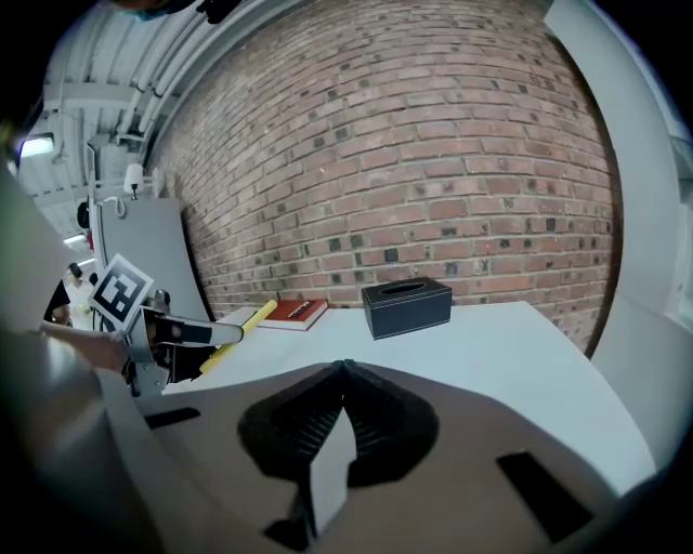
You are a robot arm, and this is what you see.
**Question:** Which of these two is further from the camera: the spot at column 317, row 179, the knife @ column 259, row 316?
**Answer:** spot at column 317, row 179

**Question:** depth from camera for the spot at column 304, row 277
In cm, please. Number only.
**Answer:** 60.7

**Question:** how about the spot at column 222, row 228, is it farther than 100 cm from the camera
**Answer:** no

